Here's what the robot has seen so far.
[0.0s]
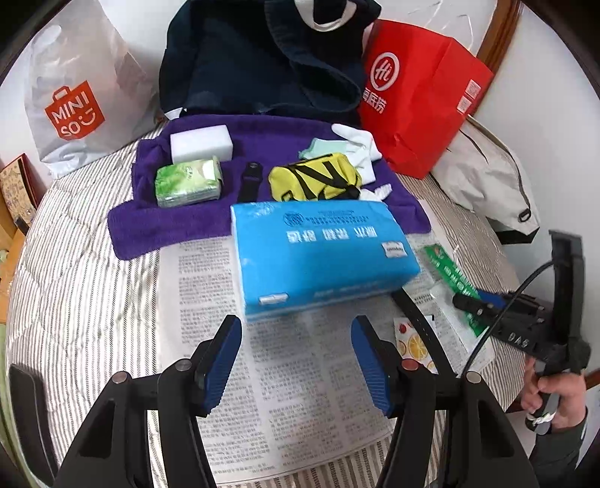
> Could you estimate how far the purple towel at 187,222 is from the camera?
approx. 0.199 m
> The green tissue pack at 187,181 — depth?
approx. 0.218 m
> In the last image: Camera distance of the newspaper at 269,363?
approx. 0.174 m
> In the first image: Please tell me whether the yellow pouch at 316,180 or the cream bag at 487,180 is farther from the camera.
the cream bag
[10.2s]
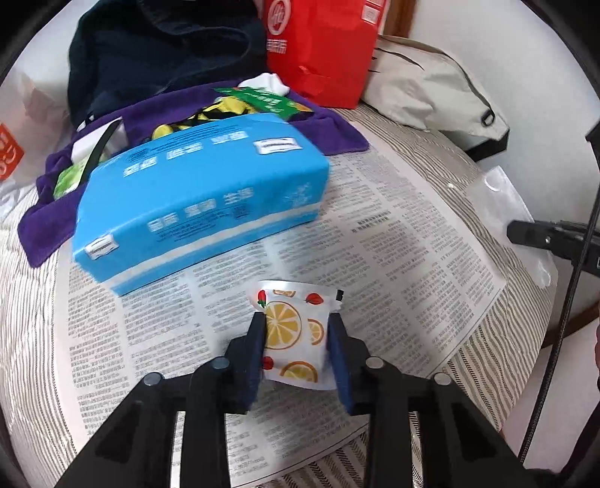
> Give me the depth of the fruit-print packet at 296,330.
approx. 0.110 m
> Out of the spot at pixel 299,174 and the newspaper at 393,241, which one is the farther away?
the newspaper at 393,241
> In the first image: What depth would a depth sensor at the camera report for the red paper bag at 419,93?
approx. 0.239 m
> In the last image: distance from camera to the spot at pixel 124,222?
approx. 0.087 m
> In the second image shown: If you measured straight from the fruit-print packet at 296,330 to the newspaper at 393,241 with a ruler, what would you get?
approx. 0.108 m
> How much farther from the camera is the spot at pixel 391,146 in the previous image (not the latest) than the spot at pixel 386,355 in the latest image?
0.205 m
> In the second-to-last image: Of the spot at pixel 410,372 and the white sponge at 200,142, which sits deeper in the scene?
the white sponge at 200,142
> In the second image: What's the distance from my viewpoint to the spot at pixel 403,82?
approx. 0.261 m
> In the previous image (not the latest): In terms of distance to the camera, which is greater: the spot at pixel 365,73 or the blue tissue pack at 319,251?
the spot at pixel 365,73
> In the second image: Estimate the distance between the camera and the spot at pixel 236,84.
approx. 0.273 m
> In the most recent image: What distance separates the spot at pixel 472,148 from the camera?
approx. 0.337 m
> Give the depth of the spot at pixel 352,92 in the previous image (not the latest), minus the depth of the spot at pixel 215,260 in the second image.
0.138 m
